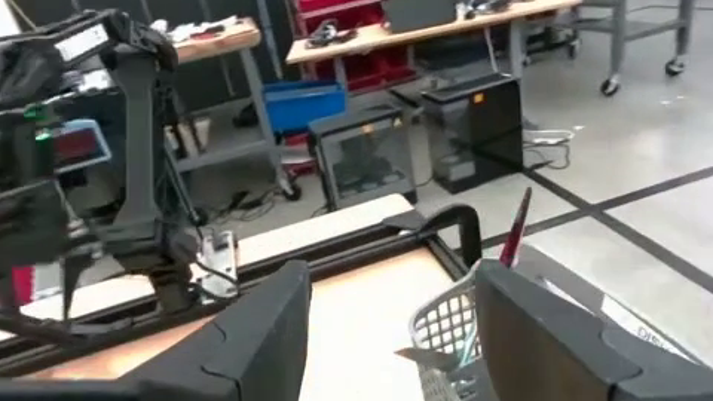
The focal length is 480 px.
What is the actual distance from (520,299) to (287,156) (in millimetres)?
2936

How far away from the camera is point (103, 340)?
0.64 meters

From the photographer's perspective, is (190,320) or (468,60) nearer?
(190,320)

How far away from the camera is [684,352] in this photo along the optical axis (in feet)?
0.78

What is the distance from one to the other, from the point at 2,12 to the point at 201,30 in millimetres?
2242

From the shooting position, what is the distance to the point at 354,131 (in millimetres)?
2361

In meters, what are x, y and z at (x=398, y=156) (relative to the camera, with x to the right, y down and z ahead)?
(0.217, -0.227, 2.487)

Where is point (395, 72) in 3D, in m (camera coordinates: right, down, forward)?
(0.292, -0.960, 3.582)

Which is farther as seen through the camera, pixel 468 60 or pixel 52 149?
pixel 468 60

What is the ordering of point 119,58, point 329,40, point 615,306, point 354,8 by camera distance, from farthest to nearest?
point 354,8 > point 329,40 > point 119,58 > point 615,306

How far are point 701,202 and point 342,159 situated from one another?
1610mm

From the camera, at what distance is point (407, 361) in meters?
0.54

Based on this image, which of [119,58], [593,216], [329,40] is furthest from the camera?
[329,40]

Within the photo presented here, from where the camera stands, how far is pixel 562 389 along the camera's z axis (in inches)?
2.82

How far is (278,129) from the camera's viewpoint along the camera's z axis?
9.471ft

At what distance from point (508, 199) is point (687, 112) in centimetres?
141.6

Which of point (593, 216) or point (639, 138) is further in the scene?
point (639, 138)

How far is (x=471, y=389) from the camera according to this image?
0.37 m

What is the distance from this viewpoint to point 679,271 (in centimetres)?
175.8

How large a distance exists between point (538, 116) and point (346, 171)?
1608 mm

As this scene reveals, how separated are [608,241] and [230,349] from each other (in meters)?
2.19

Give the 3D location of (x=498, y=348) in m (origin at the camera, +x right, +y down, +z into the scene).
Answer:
(0.027, 0.028, 0.092)

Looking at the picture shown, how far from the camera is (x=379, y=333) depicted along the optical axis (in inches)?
22.93
